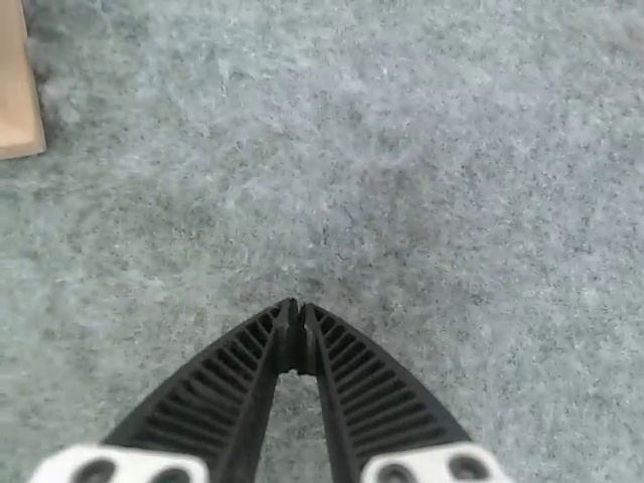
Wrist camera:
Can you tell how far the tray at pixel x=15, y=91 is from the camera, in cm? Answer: 14
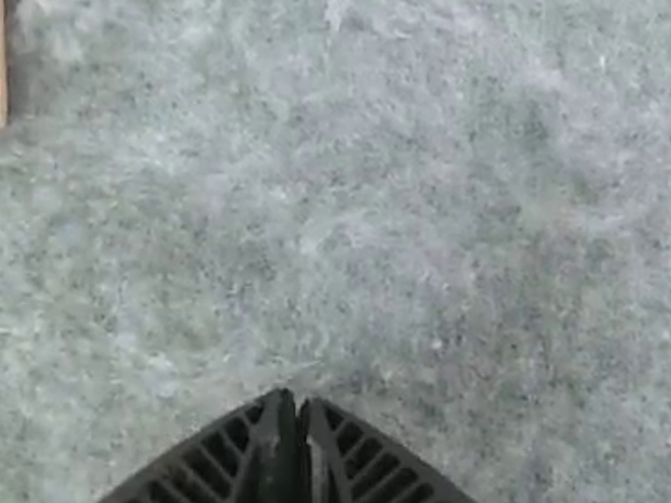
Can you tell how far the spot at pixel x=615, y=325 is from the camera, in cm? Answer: 17
